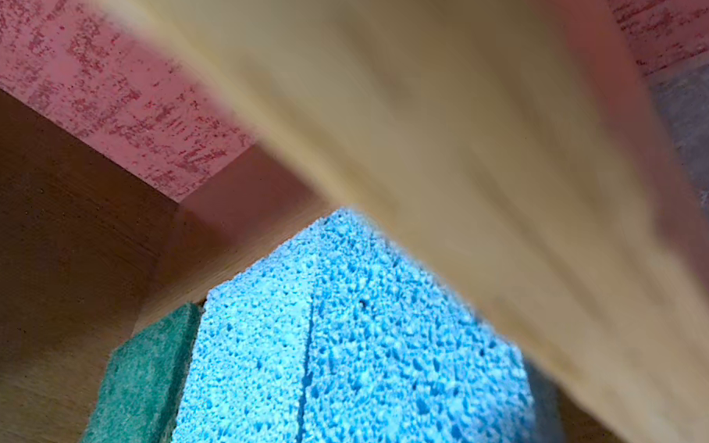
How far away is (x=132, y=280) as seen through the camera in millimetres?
342

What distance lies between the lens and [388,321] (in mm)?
157

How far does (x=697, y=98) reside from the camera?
33.3 cm

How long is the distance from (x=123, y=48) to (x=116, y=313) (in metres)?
0.289

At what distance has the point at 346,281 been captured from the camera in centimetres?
18.3

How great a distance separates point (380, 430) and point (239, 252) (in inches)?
6.67

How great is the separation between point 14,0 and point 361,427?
0.524 m

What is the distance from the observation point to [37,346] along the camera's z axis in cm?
29.7

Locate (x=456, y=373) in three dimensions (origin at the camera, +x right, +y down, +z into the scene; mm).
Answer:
(26, 36, 128)

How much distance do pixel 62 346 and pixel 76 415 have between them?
0.035m

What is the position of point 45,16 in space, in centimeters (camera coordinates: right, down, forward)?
(-26.4, -16.7, 52.3)

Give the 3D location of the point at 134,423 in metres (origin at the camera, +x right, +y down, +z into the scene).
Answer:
(-0.089, 0.080, 0.234)

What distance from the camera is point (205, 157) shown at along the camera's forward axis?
0.634 meters

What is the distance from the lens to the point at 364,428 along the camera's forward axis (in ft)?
0.463

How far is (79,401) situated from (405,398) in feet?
0.765

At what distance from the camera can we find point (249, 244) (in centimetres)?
28.6

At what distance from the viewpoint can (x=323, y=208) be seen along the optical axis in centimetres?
25.2
